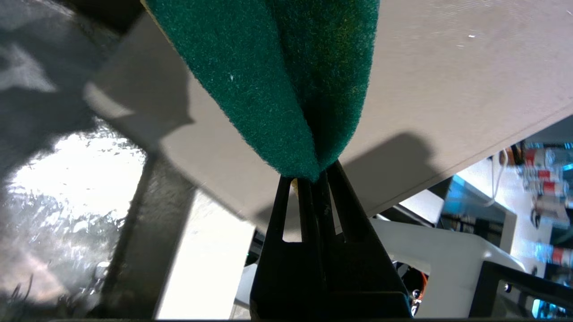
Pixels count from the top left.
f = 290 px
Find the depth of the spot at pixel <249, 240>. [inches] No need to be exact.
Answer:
16 in
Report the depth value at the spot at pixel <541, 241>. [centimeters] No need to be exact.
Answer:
124 cm
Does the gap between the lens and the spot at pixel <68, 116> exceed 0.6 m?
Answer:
no
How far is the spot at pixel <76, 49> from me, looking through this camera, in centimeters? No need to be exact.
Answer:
46 cm
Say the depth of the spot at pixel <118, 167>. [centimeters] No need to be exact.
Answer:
50 cm
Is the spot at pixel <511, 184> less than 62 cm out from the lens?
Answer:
no
